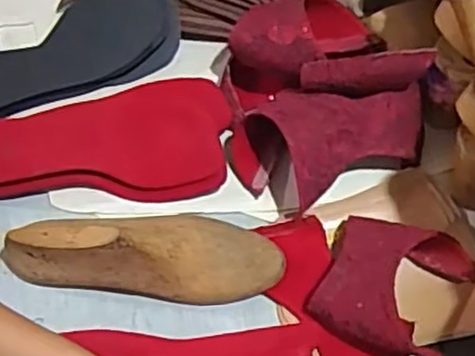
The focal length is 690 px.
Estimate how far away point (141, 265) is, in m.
0.56
